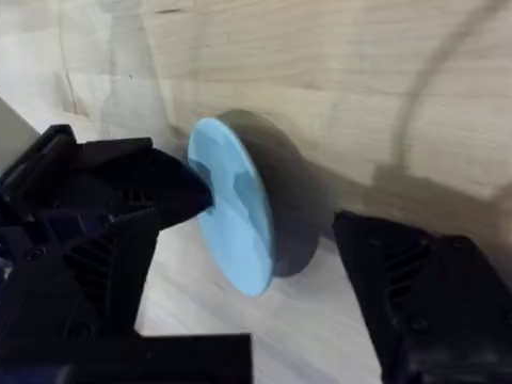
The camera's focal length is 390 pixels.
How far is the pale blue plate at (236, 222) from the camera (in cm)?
23.5
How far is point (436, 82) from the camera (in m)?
0.153
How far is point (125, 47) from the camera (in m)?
0.319
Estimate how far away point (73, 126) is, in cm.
46.1
